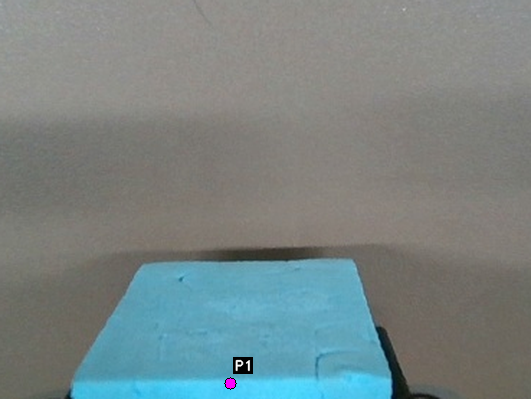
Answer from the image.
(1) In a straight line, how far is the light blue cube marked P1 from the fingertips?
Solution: around 6.0 centimetres
